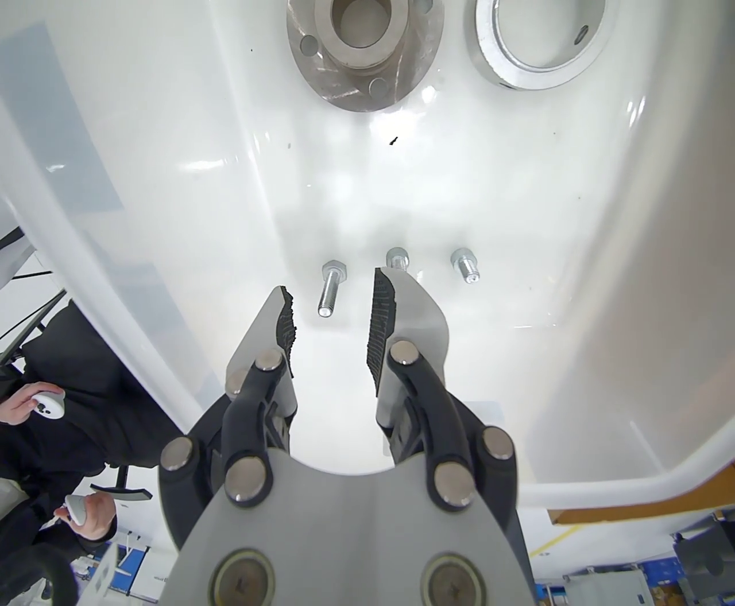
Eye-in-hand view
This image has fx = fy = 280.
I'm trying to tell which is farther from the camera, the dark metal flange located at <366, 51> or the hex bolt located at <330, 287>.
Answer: the hex bolt
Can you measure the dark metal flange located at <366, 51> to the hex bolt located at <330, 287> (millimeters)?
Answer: 103 mm
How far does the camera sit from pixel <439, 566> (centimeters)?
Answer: 4.6 cm
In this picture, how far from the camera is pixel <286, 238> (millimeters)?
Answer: 157 mm
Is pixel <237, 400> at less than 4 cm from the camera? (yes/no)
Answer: no
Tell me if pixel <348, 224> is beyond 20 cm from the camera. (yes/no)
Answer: no
